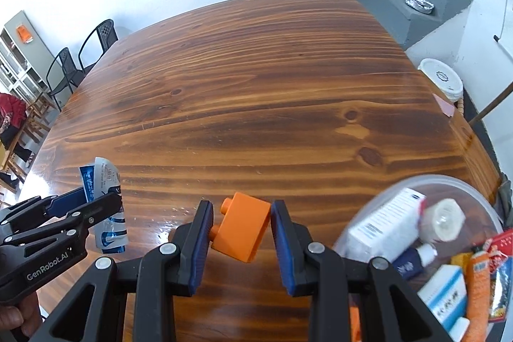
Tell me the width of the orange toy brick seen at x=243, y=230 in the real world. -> 0.022 m
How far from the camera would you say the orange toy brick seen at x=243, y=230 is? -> 0.100 m
